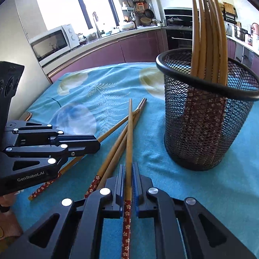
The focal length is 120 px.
At what distance from the camera does pixel x=87, y=172 appear? Give it in mm.
Answer: approx. 133 millimetres
Judge whether pixel x=129, y=216 lies more than 50 millimetres away from the camera.
Answer: yep
what depth is pixel x=73, y=146 at
Give it in mm.
Answer: approx. 124 millimetres
If you measured from the camera, how much farther would pixel x=118, y=59 be than pixel x=147, y=124? Give it in mm.
Answer: approx. 788 millimetres
Is the gap between the camera and pixel x=37, y=175 smaller than 30 millimetres?
Answer: nope
What's the length of the vector from pixel x=129, y=216 to pixel x=87, y=172? Give it in mm.
Answer: approx. 72 millimetres
